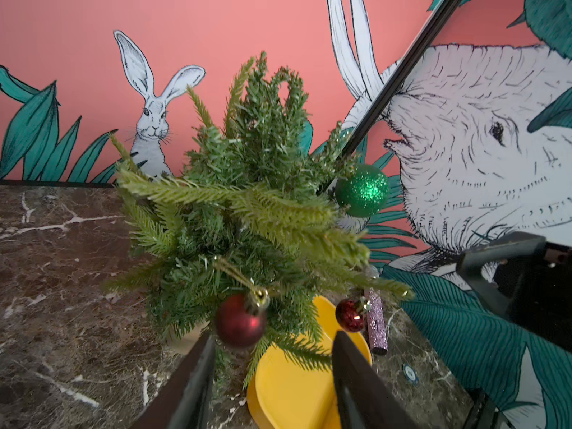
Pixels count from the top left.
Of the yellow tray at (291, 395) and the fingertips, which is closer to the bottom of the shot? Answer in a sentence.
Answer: The yellow tray at (291, 395) is closer to the bottom edge than the fingertips.
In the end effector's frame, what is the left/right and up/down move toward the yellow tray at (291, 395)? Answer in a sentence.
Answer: Go 1.3 inches right and 14.1 inches down.
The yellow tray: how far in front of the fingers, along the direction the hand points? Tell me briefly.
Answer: Approx. 6.5 inches.
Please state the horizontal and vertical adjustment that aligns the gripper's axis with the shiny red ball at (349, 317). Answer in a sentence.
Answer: Move 2.7 inches right and 3.7 inches down.
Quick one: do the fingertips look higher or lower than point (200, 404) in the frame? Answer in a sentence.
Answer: The fingertips are higher in the frame.
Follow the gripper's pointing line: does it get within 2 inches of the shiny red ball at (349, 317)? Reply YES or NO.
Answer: NO.
